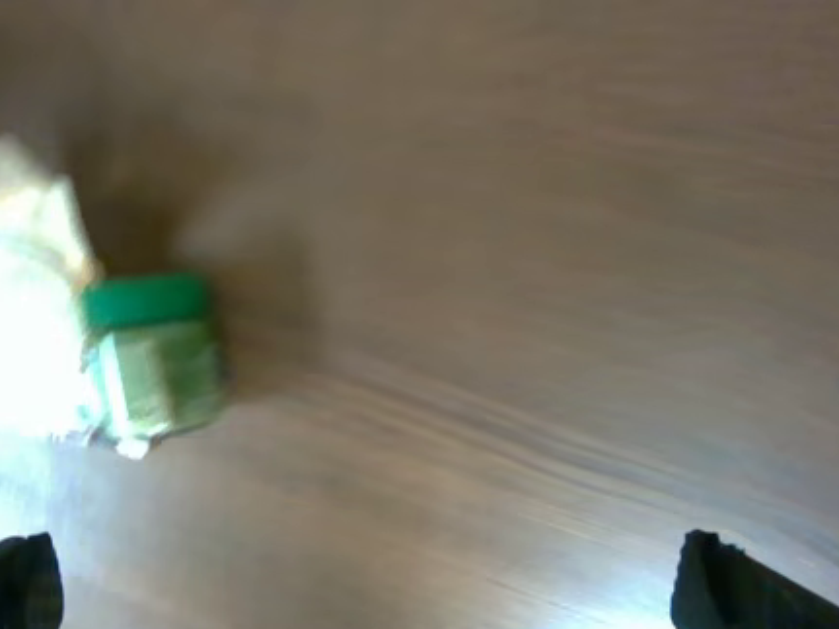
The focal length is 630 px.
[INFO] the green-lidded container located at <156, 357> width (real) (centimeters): 7
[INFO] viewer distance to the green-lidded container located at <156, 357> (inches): 13
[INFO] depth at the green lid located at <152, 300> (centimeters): 34
